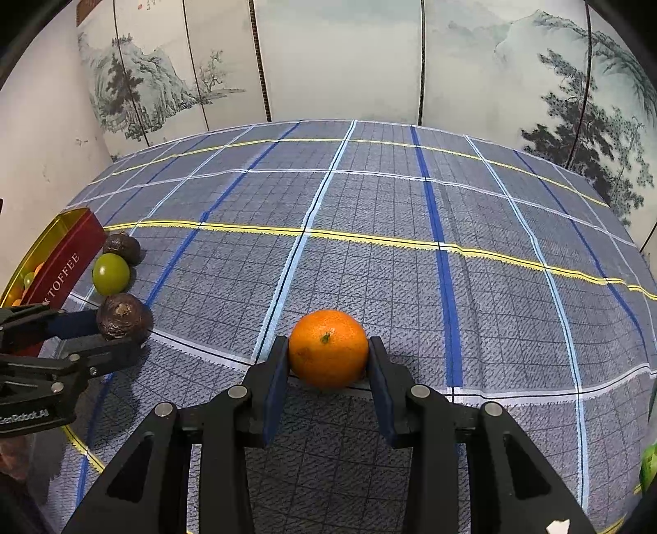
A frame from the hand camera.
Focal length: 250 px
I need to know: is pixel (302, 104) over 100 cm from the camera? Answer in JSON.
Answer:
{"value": false}
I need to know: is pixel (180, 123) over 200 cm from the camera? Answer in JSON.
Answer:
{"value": false}
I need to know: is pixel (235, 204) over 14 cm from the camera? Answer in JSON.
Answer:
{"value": true}
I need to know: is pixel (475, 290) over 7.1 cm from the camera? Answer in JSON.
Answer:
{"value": true}
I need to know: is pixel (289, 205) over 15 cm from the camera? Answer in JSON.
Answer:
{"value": true}
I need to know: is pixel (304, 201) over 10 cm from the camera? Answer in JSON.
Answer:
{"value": true}
